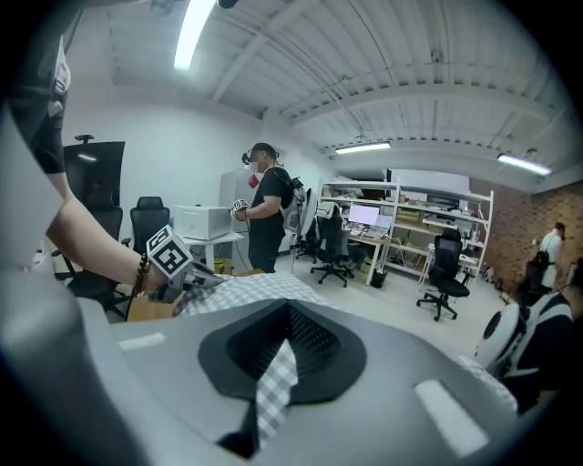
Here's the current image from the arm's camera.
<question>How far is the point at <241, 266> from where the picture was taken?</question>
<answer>1.671 m</answer>
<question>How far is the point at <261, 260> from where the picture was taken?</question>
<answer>1.013 m</answer>
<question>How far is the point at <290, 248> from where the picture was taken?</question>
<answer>2.681 m</answer>
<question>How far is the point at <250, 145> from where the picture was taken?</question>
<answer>2.436 m</answer>
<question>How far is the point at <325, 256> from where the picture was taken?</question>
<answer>1.757 m</answer>
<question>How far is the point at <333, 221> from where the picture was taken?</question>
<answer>1.716 m</answer>
